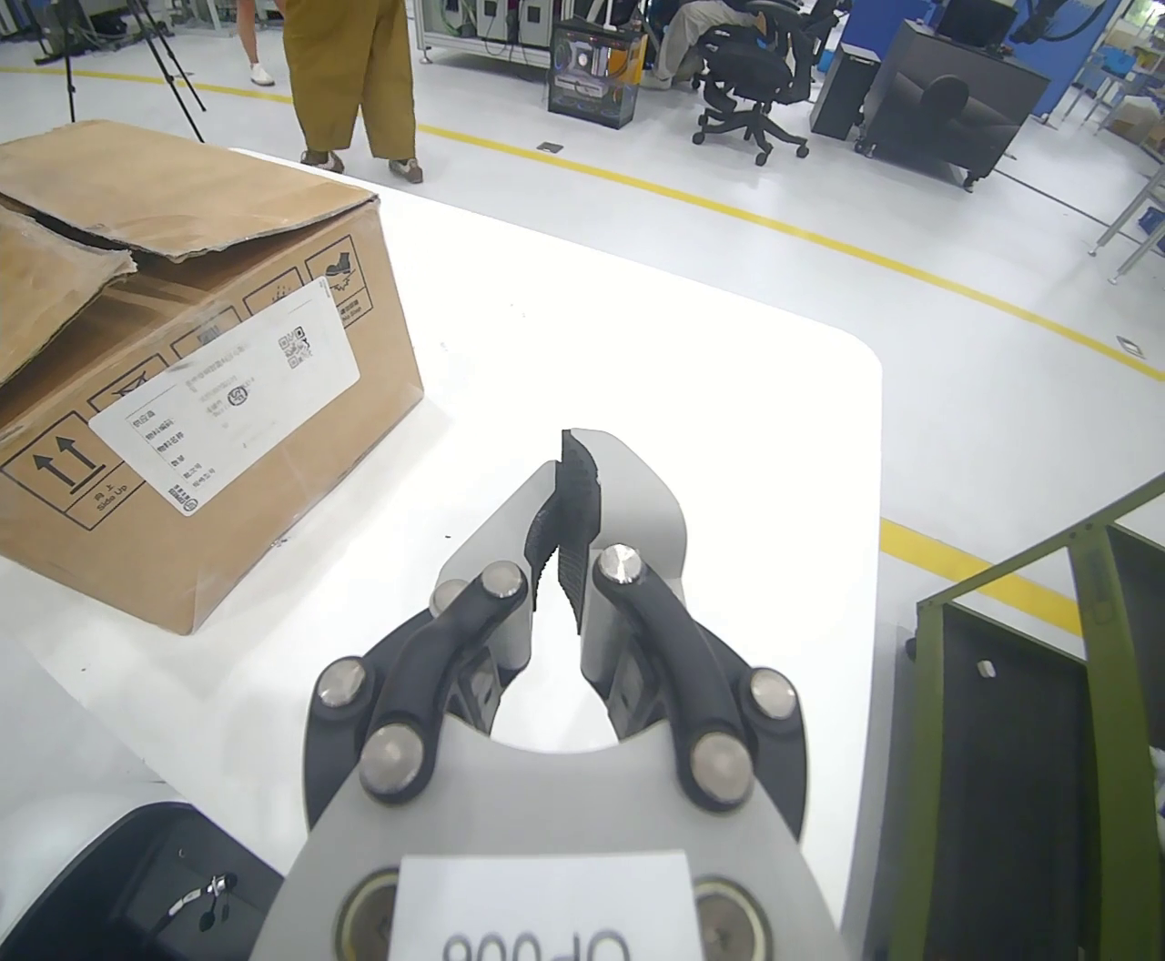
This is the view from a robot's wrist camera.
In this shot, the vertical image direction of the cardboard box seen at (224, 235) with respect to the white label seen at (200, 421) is up.
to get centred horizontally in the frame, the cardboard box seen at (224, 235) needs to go right.
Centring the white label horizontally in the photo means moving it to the right.
